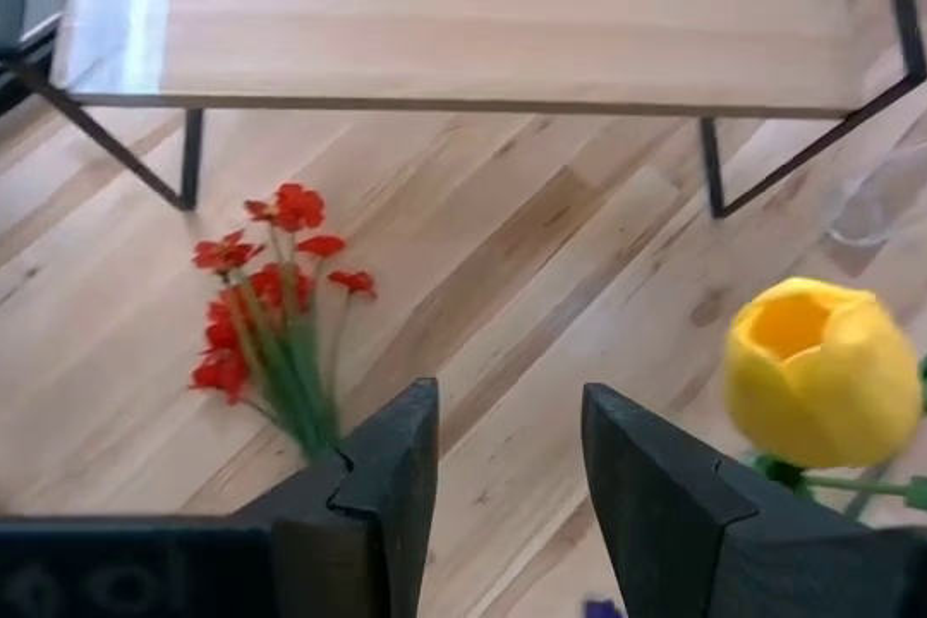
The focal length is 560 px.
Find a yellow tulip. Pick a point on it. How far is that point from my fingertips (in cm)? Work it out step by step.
Where the fingertips would meet: pixel (518, 410), depth ≈ 11.0 cm
Yellow tulip: pixel (824, 380), depth ≈ 9.3 cm
Ahead = object depth - fingertip depth = 9.3 - 11.0 = -1.7 cm
Right of the fingertips ≈ 5.0 cm
Down from the fingertips ≈ -0.8 cm
Straight-line distance = sqrt(ahead^2 + right^2 + down^2) = sqrt((-1.7)^2 + 5.0^2 + (-0.8)^2) = 5.3 cm
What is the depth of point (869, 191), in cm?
43.9
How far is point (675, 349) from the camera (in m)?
0.40
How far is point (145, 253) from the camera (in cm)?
39.3
